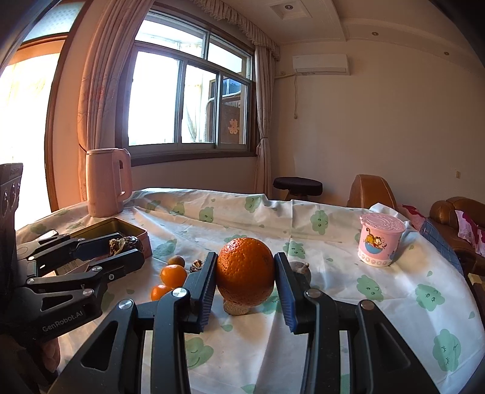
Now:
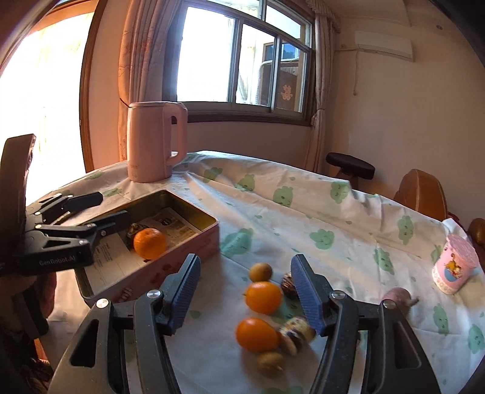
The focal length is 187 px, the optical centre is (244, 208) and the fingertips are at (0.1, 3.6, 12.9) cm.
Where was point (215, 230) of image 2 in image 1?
[144, 238]
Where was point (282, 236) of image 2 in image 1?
[200, 242]
